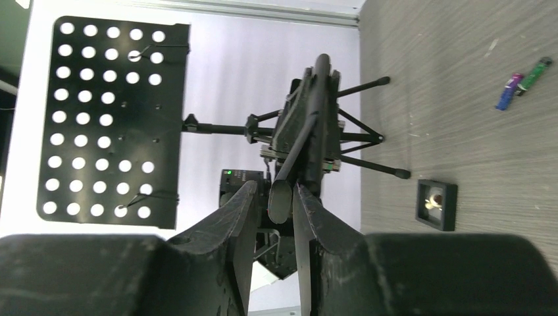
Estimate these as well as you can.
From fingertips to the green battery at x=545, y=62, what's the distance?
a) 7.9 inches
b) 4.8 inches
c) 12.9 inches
c)
